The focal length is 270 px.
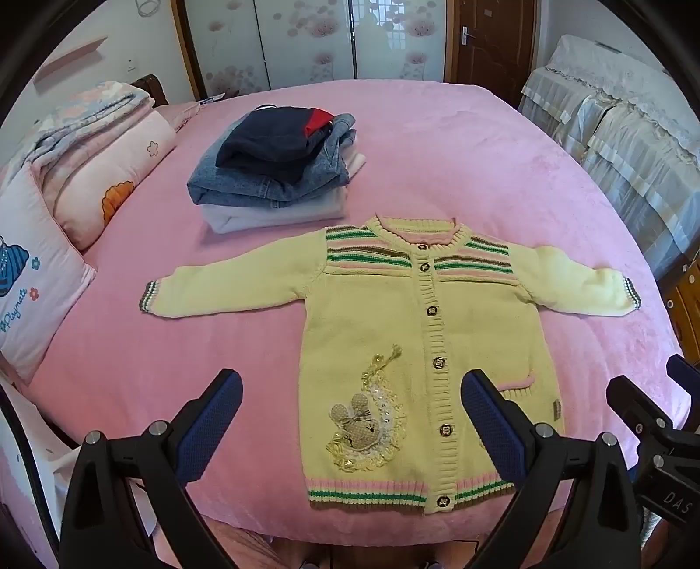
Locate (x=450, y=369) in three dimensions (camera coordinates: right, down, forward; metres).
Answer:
(0.107, 0.077, 0.262)

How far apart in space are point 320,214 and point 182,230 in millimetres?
294

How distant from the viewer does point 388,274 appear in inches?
13.52

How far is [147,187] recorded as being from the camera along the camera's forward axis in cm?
61.6

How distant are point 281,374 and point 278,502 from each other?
0.471 feet

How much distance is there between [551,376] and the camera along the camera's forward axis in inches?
9.61

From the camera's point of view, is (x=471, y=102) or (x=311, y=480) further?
(x=471, y=102)

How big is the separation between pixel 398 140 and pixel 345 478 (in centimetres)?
69.8

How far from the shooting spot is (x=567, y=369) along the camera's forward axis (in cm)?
24.9

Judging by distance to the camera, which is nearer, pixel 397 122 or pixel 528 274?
pixel 528 274

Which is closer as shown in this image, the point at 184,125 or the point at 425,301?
the point at 425,301

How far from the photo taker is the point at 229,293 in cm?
34.8

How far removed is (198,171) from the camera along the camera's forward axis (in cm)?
33.5

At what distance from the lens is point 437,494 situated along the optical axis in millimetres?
190

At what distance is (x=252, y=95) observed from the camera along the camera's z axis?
114.2 centimetres

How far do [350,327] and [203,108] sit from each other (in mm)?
1693

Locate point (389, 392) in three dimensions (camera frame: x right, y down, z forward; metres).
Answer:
(0.040, 0.096, 0.255)
